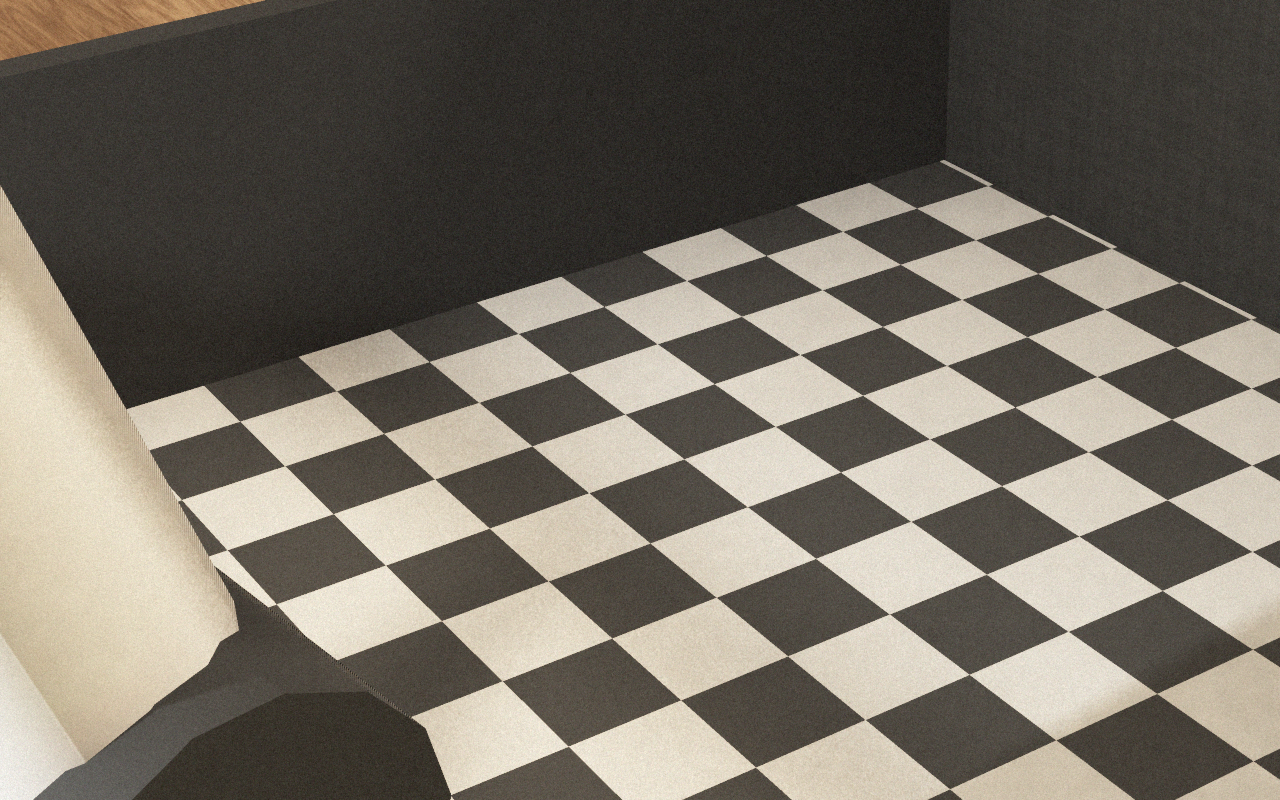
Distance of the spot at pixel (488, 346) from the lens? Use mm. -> It's 1117 millimeters away.
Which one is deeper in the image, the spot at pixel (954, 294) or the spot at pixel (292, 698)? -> It would be the spot at pixel (954, 294).
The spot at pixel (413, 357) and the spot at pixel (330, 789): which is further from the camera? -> The spot at pixel (413, 357) is the more distant one.
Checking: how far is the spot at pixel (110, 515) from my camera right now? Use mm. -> I'd estimate 459 millimeters.
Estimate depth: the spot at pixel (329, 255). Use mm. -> About 1101 millimeters from the camera.
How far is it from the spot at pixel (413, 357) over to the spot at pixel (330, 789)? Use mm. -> It comes to 621 millimeters.
